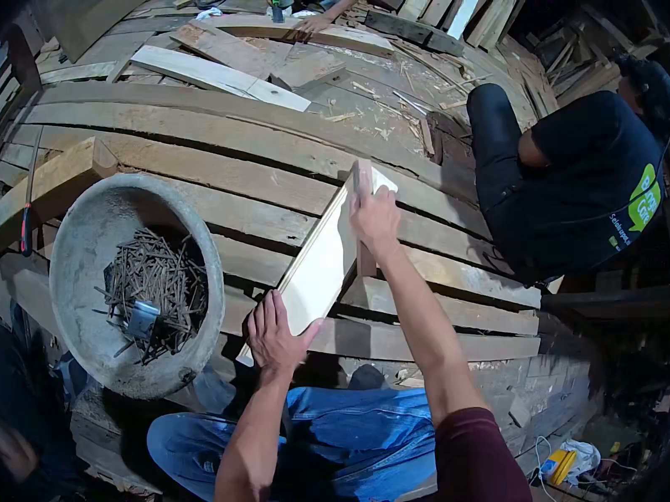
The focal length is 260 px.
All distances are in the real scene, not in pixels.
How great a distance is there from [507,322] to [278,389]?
2.352 feet

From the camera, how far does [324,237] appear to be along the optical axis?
48.4cm

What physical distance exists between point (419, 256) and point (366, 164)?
0.809 feet

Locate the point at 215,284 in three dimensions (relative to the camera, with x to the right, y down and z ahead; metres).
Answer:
(-0.134, 0.037, 0.265)

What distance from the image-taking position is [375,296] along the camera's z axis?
1.735 ft

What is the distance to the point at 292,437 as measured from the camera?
370mm

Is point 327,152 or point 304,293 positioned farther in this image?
point 327,152

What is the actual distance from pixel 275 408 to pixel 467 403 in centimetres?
27.1

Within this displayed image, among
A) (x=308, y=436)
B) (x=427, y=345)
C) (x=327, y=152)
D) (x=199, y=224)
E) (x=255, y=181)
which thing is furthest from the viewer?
(x=327, y=152)

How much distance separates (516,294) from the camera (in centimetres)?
65.9

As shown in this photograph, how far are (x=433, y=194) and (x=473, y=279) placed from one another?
0.830ft

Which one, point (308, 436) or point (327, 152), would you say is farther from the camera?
point (327, 152)

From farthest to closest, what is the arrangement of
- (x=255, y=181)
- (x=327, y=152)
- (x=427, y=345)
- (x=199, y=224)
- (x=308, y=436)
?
(x=327, y=152)
(x=255, y=181)
(x=308, y=436)
(x=427, y=345)
(x=199, y=224)

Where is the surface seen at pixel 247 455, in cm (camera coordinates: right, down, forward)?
(-11.4, 26.5, 24.1)

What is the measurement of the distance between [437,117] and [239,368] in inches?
39.61

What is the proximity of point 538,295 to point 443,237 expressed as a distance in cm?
50.8

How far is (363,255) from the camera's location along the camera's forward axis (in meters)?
0.483

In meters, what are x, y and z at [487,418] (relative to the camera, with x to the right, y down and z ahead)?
(0.173, 0.191, 0.208)

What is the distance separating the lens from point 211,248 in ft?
0.875

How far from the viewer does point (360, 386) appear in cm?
45.1

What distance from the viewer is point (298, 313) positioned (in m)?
0.449

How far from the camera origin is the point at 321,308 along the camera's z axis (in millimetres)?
471

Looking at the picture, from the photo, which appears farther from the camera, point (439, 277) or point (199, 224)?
point (439, 277)
